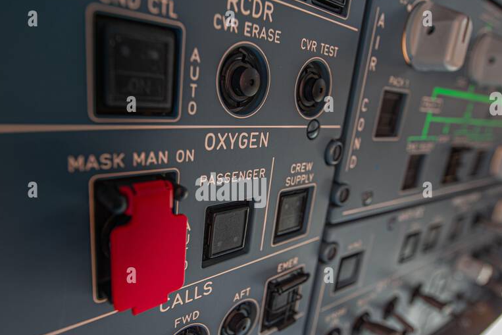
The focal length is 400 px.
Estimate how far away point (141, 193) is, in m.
0.07
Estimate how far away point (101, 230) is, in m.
0.08
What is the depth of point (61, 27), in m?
0.07
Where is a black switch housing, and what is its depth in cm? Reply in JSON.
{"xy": [134, 68], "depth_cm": 7.2}
